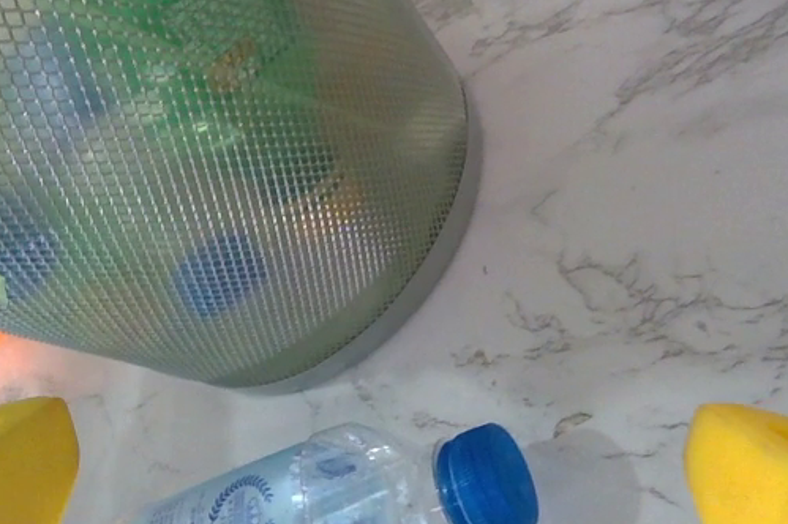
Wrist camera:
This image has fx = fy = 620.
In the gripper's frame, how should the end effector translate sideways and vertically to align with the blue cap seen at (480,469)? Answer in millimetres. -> Right: 29 millimetres, then down: 75 millimetres.
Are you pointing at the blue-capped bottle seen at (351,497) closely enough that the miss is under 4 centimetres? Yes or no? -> No.
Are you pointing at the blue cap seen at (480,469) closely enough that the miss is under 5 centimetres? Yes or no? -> No.
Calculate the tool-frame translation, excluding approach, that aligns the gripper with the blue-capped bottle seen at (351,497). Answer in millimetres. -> Left: 9 millimetres, then down: 93 millimetres.
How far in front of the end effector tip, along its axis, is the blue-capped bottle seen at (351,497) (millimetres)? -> Roughly 65 millimetres.
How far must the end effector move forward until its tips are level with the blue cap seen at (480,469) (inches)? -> Roughly 2.3 inches.
